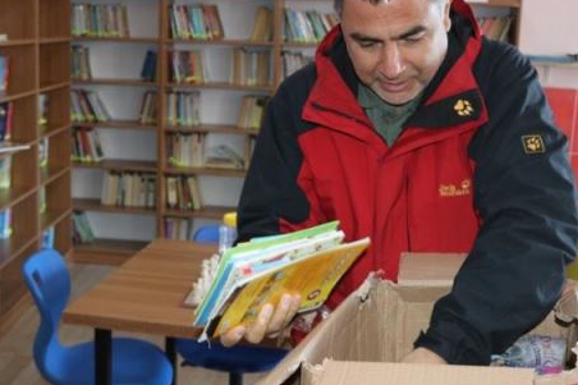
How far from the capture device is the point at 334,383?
1037 mm

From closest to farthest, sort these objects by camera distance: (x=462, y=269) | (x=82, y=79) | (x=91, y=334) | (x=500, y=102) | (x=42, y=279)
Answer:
(x=462, y=269), (x=500, y=102), (x=42, y=279), (x=91, y=334), (x=82, y=79)

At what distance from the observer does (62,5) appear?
6.19 metres

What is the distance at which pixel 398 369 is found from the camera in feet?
3.42

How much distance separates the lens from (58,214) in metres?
6.23

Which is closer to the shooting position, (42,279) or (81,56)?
(42,279)

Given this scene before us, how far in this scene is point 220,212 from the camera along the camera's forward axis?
6494mm

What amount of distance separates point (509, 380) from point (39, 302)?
249 cm

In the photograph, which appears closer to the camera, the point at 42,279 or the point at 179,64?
the point at 42,279

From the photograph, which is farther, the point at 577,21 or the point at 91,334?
the point at 577,21

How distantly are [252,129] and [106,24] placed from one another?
1.35 m

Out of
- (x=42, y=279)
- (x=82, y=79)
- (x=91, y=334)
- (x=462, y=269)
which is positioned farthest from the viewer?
(x=82, y=79)

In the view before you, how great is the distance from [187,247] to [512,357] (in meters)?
2.65

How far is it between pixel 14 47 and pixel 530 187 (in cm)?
446

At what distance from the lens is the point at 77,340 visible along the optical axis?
5044 millimetres

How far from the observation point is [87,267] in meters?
6.45

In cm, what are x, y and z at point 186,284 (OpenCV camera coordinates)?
(-40, 35, 328)

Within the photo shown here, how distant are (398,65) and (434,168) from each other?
25cm

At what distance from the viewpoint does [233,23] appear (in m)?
6.52

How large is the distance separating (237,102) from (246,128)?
0.30 meters

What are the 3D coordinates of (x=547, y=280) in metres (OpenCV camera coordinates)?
(0.41, 0.14, 1.40)

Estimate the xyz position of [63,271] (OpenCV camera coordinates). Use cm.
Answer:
(-93, 33, 347)

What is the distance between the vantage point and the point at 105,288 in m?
3.13
